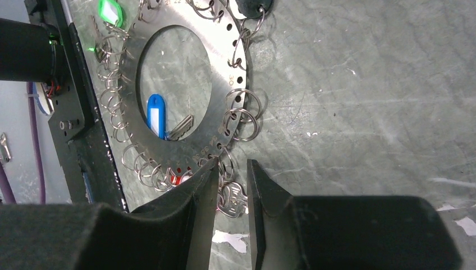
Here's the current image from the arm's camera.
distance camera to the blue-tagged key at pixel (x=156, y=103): 20.0 cm
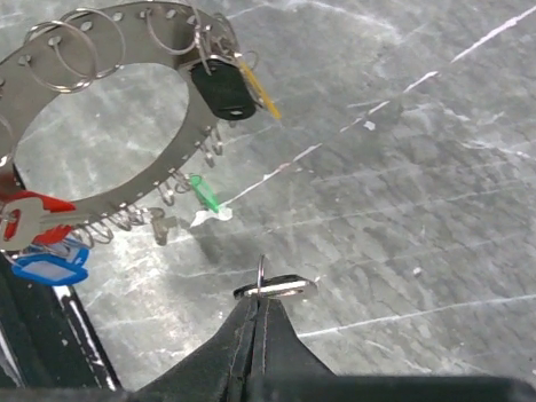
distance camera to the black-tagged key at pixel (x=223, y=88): 21.1 cm
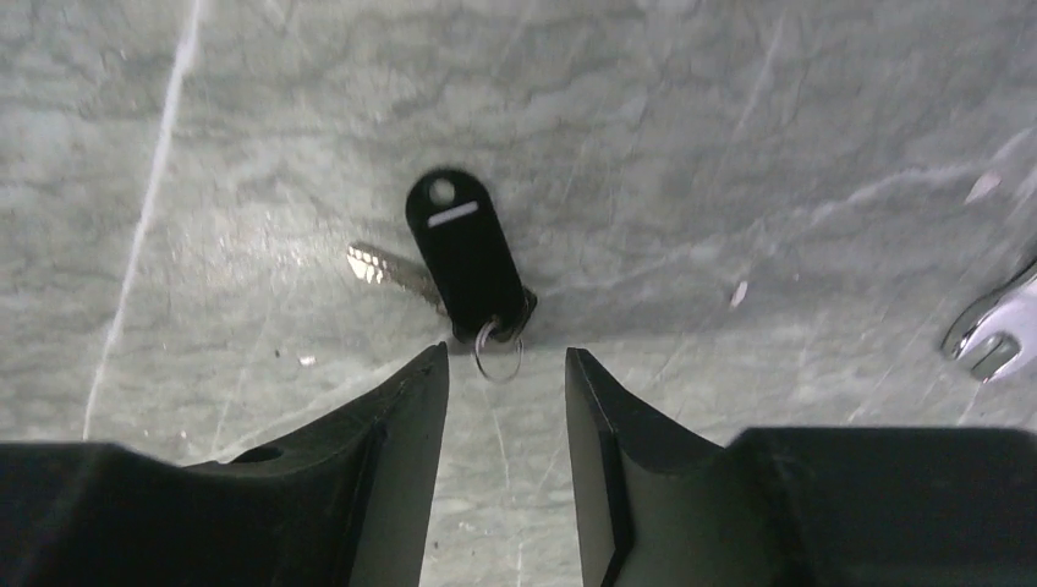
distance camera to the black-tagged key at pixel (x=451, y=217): 13.7 cm
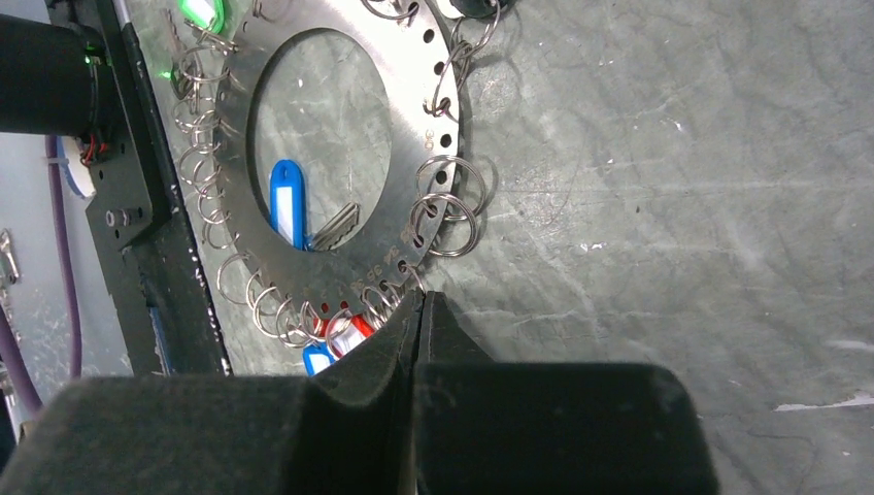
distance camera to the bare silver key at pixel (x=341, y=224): 17.7 cm
